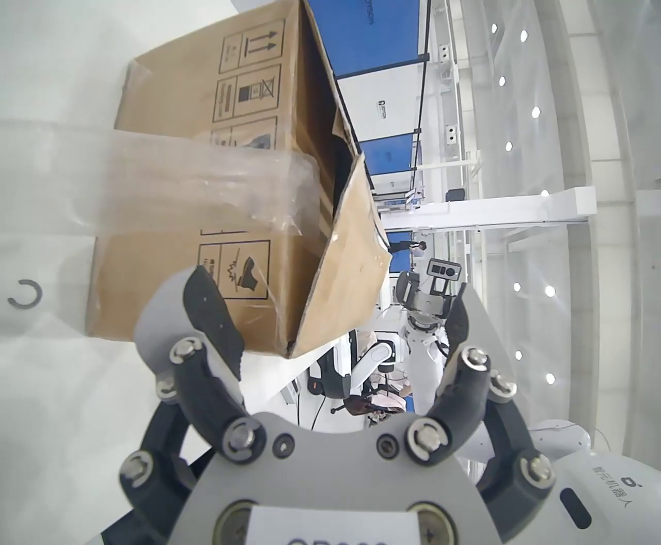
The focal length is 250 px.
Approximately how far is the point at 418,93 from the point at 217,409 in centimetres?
393.1

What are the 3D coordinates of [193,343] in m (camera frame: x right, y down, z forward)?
(-0.046, 0.023, 0.078)

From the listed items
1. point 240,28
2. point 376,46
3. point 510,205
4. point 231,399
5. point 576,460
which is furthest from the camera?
point 510,205

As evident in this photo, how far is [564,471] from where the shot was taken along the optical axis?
343mm

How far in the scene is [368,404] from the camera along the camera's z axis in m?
2.66

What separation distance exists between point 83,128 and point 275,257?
188mm

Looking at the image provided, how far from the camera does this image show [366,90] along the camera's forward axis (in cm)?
300.7

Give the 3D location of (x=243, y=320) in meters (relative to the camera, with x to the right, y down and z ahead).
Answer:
(-0.051, 0.026, 0.135)

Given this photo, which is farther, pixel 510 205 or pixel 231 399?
pixel 510 205

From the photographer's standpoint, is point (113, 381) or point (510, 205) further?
point (510, 205)

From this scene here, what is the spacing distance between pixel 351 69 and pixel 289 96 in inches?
133.74

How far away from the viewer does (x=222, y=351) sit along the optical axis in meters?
0.09

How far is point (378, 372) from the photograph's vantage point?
218.5cm

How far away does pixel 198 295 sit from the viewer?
0.10m

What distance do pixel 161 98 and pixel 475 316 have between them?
25.1 cm

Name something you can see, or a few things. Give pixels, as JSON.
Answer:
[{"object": "small C-shaped ring", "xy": [24, 295]}]

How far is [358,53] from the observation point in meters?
2.50

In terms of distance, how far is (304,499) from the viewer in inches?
1.95
